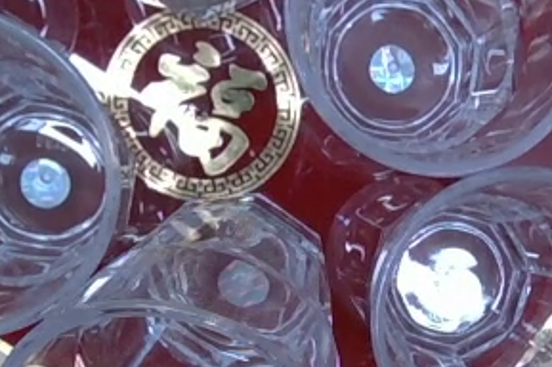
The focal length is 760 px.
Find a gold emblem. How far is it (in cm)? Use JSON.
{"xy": [201, 98], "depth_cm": 21.3}
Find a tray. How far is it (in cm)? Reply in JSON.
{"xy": [283, 151], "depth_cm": 21.8}
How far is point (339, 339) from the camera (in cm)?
22.8
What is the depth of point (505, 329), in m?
0.223
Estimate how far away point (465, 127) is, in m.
0.198
